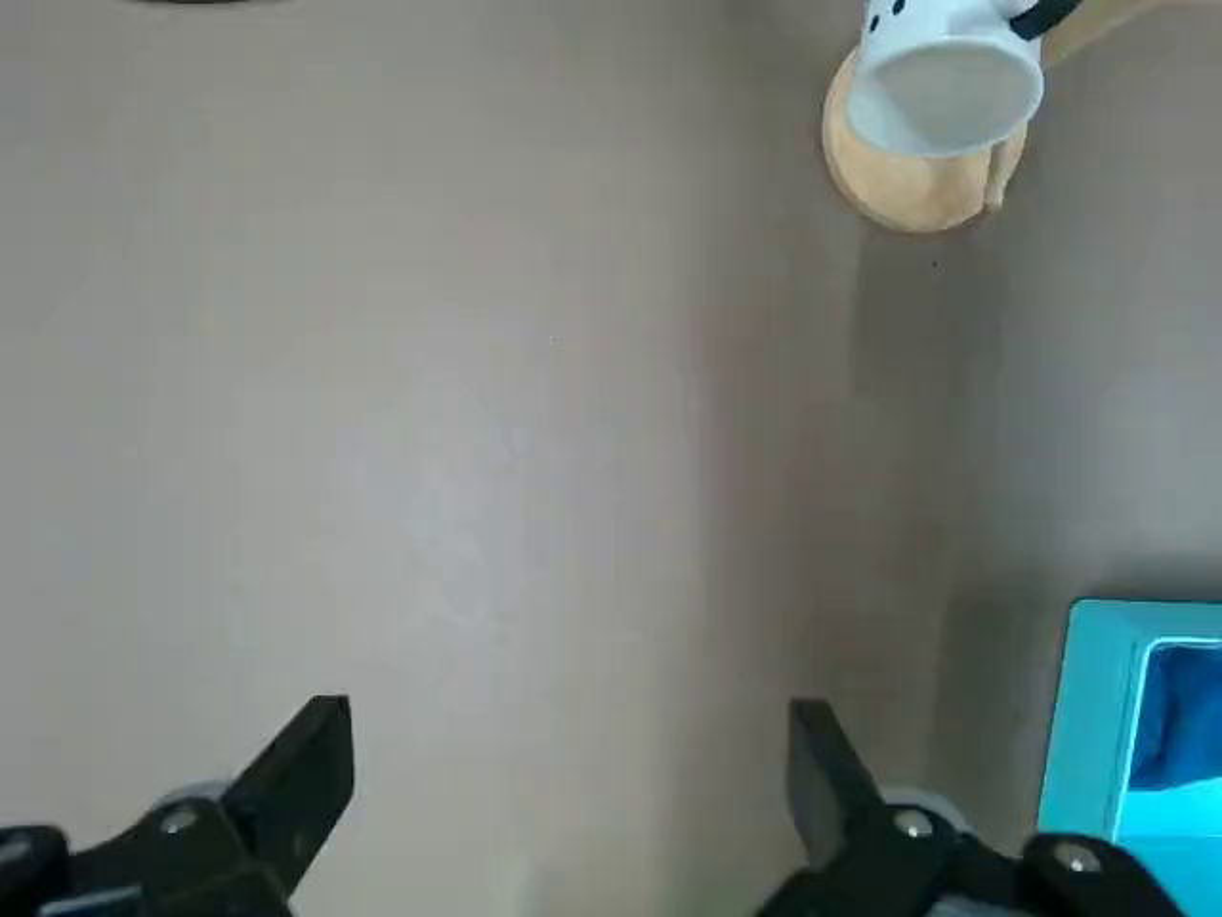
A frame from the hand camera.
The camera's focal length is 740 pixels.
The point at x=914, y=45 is 21.5 cm above the table.
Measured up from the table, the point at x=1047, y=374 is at 0.0 cm.
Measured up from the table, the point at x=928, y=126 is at 16.9 cm.
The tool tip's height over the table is 44.7 cm.
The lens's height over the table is 59.2 cm.
